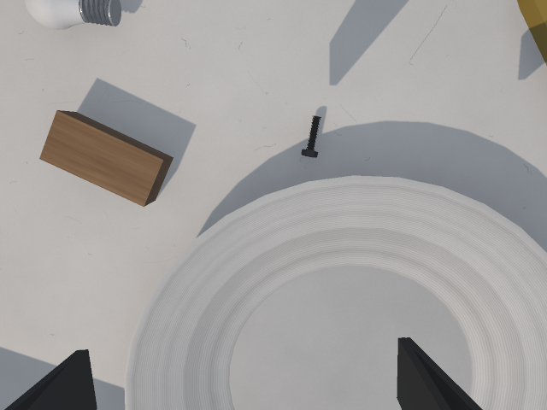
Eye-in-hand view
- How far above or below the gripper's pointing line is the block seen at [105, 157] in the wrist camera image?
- 0.045m up
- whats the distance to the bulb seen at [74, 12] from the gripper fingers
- around 0.148m
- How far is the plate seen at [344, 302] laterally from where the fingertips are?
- 0.040m right
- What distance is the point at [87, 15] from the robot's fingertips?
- around 0.146m
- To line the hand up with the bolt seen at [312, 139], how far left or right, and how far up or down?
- 0.023m right, 0.052m up
